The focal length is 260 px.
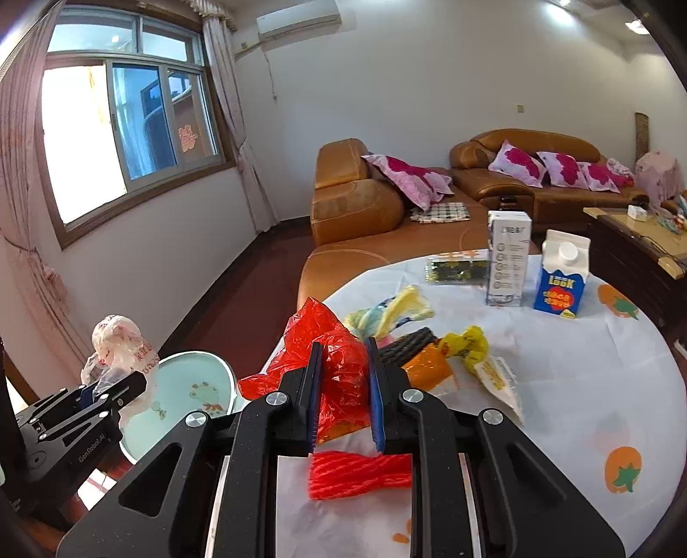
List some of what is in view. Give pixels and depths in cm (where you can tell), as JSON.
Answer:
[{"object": "red net", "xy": [359, 474]}, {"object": "dark packet", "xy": [457, 268], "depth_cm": 39.2}, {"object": "round table", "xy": [558, 386]}]

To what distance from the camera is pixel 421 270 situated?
432 millimetres

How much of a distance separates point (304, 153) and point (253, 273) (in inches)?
49.81

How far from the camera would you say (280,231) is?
270.1 cm

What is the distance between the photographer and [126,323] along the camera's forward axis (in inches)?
7.44

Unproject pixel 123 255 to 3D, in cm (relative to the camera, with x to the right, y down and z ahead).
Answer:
(-109.5, -13.3, 101.2)

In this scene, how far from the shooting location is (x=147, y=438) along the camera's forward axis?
28.1 cm

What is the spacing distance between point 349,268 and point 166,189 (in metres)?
1.293

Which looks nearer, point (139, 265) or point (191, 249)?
point (139, 265)

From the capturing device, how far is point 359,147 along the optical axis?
5.008 feet

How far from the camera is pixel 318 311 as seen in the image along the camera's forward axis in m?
0.144

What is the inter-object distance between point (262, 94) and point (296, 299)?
208.7cm

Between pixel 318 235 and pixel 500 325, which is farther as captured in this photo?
pixel 318 235

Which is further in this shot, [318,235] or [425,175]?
[425,175]

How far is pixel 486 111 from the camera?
1964 mm

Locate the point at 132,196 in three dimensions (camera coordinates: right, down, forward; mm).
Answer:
(-1125, -463, 1062)

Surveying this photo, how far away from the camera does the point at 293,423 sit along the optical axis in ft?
0.219

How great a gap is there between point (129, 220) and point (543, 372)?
1.628 m
